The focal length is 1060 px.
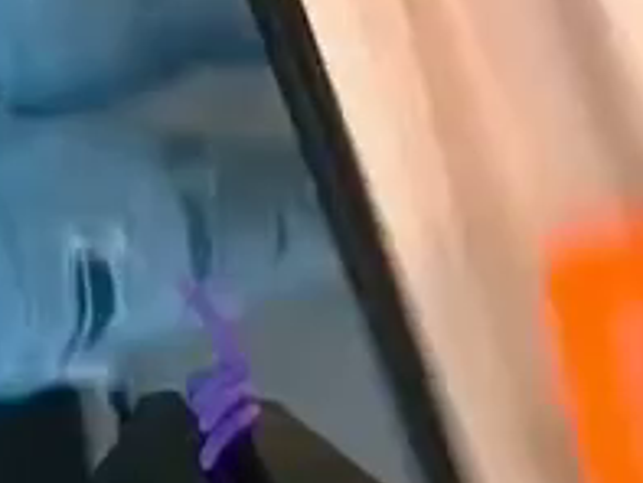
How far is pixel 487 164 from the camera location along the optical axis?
1.037 ft

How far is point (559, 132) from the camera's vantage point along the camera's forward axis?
0.978ft

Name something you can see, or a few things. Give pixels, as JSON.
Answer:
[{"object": "small purple trinket", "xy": [213, 409]}]

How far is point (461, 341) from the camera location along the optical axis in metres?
0.334

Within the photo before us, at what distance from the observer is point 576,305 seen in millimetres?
246

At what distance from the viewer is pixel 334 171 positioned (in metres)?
0.353

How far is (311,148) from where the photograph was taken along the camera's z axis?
14.10 inches

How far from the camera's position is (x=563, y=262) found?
0.238 metres

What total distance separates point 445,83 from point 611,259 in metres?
0.101

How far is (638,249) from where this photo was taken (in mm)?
233

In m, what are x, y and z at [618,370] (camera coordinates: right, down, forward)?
(0.065, 0.029, 0.254)

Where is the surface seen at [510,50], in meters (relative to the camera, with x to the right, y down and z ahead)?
(0.050, -0.052, 0.304)
